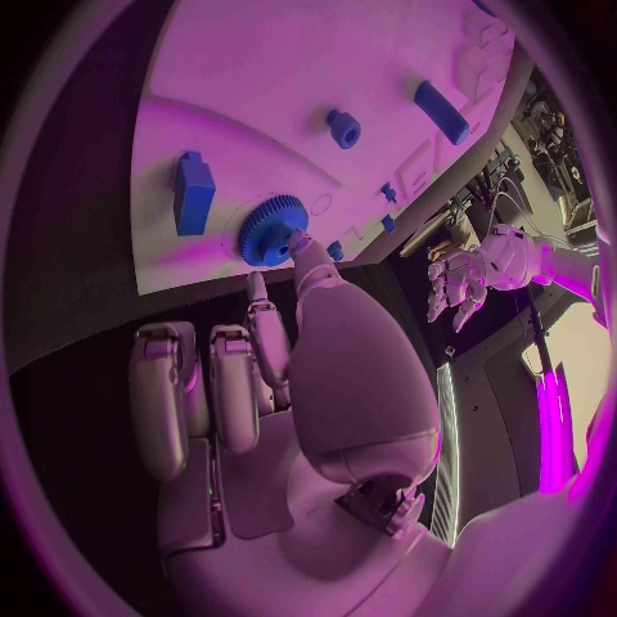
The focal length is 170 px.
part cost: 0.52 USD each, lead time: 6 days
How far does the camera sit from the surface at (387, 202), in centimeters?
22.3 centimeters.
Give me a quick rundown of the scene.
A robot hand is reaching toward a pale board with several blue parts on it, with its fingertips at a toothed wheel. A second robot hand is off to the right, with cables and equipment behind it. Pink-purple light tints most of the view.
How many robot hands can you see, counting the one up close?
Two hands
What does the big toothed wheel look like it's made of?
It looks like plastic, possibly 3D printed.
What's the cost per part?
Each part costs 0.52 USD.
